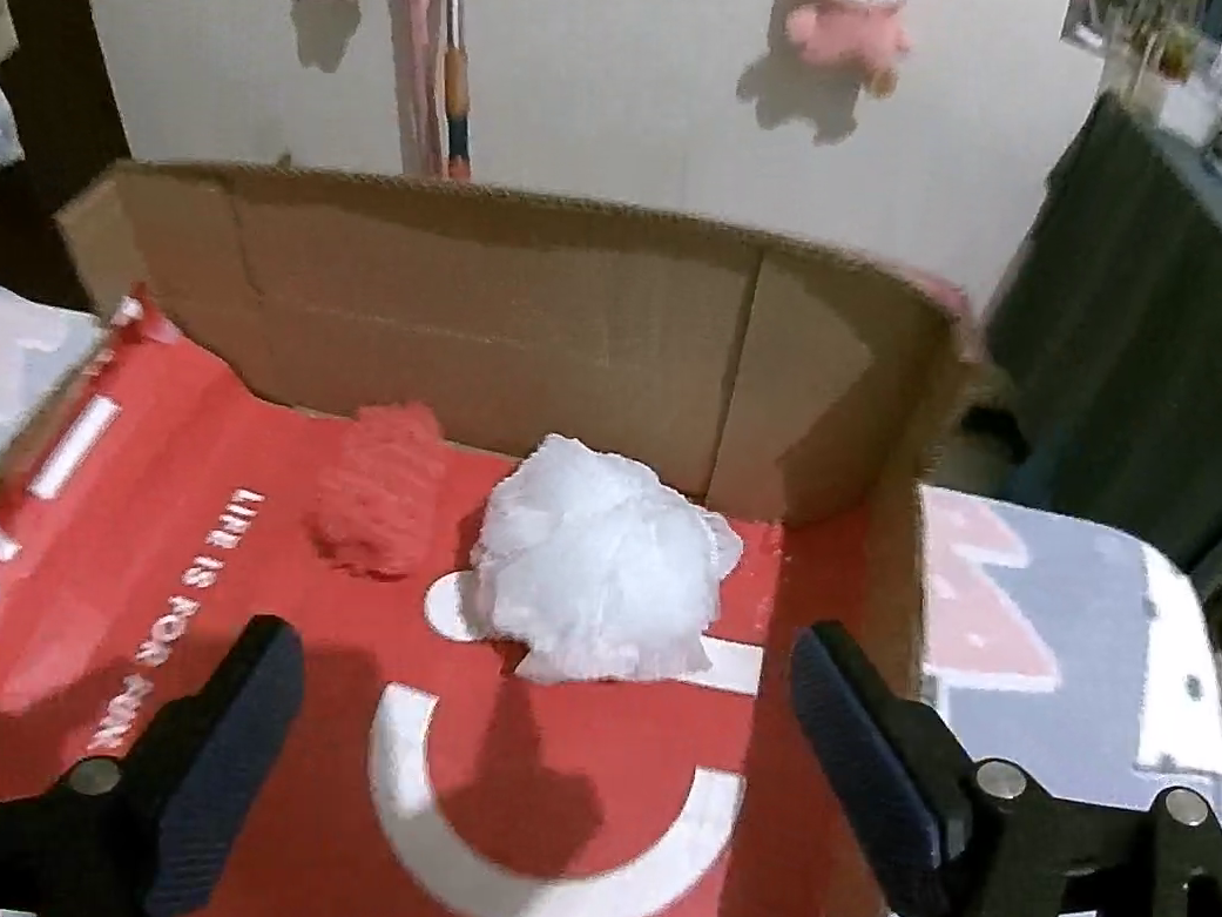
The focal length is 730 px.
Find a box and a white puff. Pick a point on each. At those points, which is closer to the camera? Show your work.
Box: pixel (491, 321), depth ≈ 28.1 cm
White puff: pixel (602, 573), depth ≈ 23.2 cm
Compare the depths: 23.2 < 28.1
Answer: white puff
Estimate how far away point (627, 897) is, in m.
0.209
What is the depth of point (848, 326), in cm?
23.1
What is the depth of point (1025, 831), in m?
0.059
